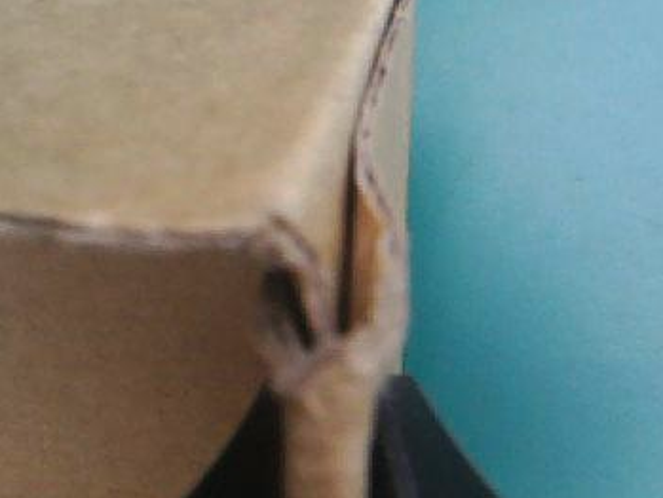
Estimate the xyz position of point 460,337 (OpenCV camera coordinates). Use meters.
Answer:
(0.031, 0.021, 0.224)

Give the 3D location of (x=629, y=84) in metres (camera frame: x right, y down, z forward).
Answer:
(0.069, -0.038, 0.217)

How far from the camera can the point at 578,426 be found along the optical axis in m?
0.220

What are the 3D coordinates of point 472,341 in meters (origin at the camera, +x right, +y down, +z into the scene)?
(0.033, 0.022, 0.224)

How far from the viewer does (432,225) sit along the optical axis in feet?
0.739

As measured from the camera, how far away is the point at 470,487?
92mm

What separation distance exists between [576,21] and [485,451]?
0.103 meters

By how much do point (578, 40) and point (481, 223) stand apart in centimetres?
4.9

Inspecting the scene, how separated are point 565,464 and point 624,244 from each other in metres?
0.053

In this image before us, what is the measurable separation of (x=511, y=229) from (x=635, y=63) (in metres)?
0.048

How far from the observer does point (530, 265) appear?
0.221 metres

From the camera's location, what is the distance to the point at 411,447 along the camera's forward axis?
99 mm

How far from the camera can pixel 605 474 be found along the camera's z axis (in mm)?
219

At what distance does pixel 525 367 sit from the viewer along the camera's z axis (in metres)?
0.222

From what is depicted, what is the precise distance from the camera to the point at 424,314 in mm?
226

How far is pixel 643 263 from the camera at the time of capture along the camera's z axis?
217mm

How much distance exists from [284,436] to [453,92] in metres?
0.140

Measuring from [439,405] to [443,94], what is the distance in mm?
74
